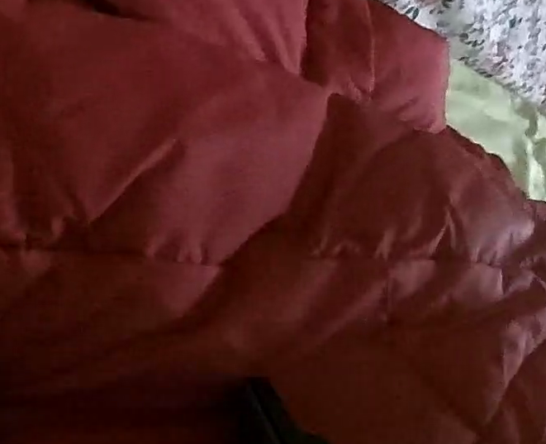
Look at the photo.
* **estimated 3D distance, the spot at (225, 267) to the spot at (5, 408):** 6 cm.
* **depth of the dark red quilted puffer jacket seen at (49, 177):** 9 cm.
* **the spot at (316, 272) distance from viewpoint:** 12 cm.
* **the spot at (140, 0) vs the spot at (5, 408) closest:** The spot at (5, 408).
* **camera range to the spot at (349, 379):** 12 cm.
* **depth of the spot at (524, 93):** 57 cm.
